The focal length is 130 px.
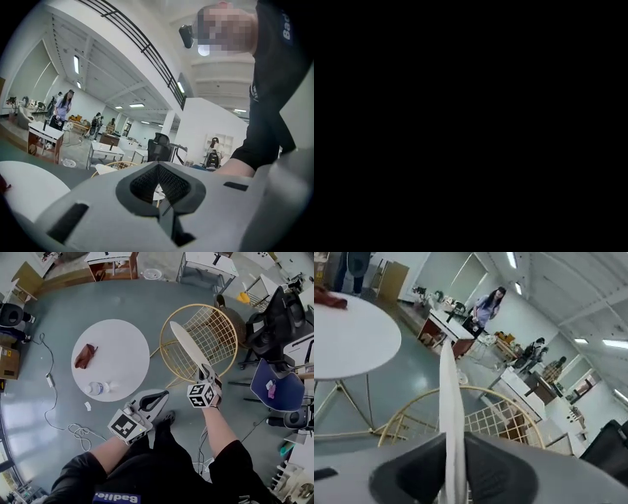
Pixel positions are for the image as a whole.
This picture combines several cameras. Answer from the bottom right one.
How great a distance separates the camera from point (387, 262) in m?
1.52

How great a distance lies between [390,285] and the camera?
2234 mm

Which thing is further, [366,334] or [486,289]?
[486,289]

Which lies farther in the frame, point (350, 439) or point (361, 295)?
point (361, 295)

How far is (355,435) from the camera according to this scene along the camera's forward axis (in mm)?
577

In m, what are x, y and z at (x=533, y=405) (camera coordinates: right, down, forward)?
(0.705, 0.319, 1.416)

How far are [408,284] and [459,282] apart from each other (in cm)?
220.5

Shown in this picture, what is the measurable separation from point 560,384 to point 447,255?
6935 mm

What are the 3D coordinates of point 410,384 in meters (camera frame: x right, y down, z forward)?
(-0.583, 0.069, 1.169)

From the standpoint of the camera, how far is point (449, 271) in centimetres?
342.5

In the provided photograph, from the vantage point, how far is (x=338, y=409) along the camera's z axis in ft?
1.92

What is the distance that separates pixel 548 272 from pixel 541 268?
212mm

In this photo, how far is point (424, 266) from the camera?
2.65 metres

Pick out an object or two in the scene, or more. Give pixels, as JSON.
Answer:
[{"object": "chair", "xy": [507, 419]}, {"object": "cushion", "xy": [449, 406]}]

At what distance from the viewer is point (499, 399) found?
173.6 centimetres

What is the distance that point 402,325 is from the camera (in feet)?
5.74

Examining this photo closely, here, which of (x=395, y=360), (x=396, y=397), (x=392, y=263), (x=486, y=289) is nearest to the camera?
(x=396, y=397)

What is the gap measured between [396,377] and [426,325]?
0.96m
